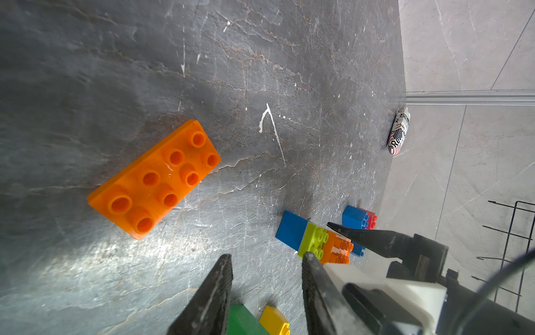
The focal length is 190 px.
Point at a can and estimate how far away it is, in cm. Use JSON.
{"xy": [398, 130], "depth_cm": 58.3}
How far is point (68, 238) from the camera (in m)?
0.086
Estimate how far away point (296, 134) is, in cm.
21.0
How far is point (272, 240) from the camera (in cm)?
21.1
